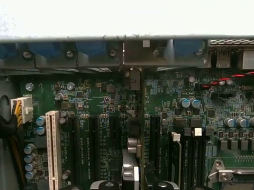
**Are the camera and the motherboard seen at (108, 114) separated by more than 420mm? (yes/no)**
No.

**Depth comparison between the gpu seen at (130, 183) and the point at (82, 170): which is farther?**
The point at (82, 170).

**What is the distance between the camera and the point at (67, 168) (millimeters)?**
Roughly 213mm.

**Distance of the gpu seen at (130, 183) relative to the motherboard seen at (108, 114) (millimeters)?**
Roughly 104mm.

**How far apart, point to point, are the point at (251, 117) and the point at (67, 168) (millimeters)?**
Roughly 197mm.

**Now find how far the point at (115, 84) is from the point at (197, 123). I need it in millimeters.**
Roughly 91mm.

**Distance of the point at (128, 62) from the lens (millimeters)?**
Roughly 100mm.

